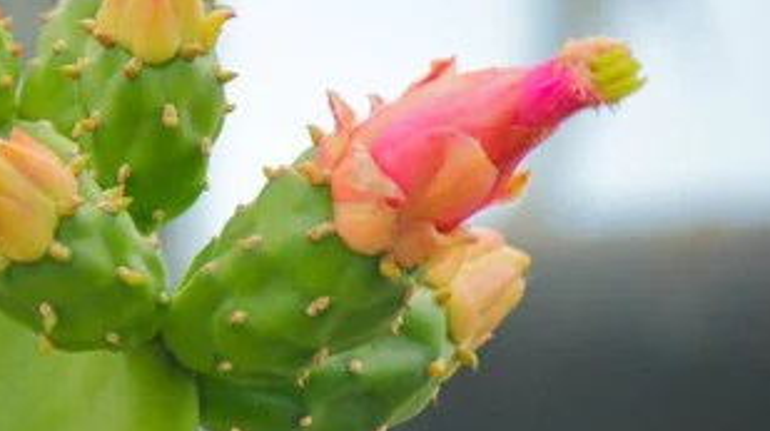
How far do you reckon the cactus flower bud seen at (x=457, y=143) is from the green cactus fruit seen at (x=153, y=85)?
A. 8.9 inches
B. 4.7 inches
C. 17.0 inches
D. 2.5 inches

D

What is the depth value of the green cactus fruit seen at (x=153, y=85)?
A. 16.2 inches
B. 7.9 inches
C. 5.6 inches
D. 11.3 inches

A

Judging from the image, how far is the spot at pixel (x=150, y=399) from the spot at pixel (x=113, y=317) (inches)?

0.7 inches

